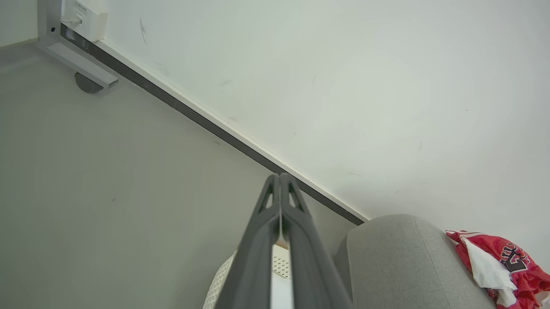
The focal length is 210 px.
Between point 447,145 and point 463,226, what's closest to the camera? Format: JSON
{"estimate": "point 447,145"}
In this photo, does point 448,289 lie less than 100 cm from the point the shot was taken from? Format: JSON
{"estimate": true}
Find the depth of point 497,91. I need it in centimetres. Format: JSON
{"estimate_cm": 55.8}
